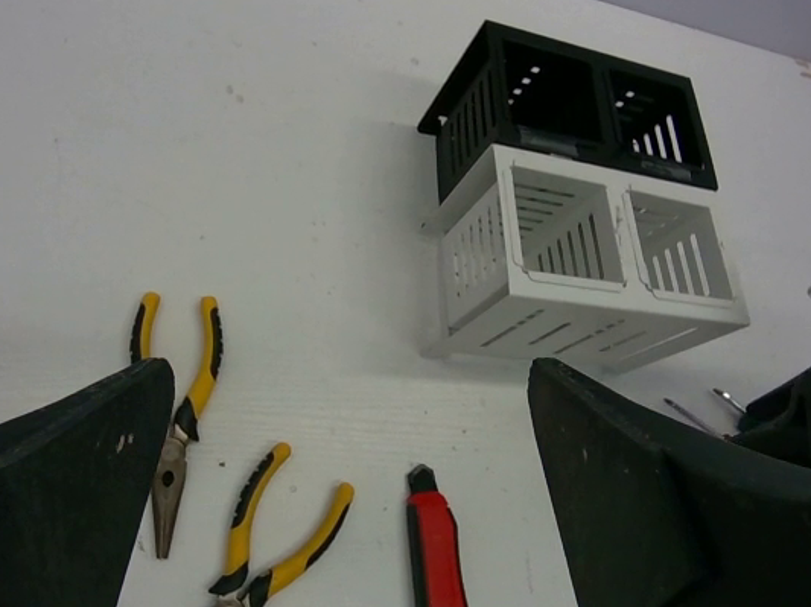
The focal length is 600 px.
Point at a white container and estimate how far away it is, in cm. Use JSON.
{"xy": [575, 262], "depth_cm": 41.8}
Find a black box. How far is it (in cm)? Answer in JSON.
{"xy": [522, 90], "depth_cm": 46.5}
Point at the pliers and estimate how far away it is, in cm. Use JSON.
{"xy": [171, 472], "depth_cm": 36.1}
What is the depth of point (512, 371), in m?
0.474
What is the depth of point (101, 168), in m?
0.426
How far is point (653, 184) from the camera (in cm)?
41.1
